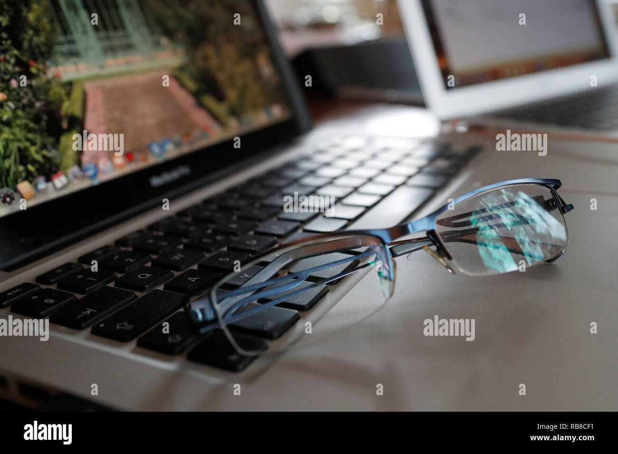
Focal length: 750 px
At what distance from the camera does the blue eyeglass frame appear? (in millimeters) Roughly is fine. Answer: Roughly 239 mm from the viewpoint.
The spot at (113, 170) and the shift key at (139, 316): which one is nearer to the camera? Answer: The shift key at (139, 316) is nearer.
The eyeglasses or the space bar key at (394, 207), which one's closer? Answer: The eyeglasses, by the look of it.
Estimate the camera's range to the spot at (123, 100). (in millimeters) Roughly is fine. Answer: That's 346 mm.
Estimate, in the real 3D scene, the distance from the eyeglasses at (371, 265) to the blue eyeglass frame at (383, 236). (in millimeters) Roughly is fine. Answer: Straight line: 13 mm.
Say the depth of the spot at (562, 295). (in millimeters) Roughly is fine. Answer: Approximately 233 mm.
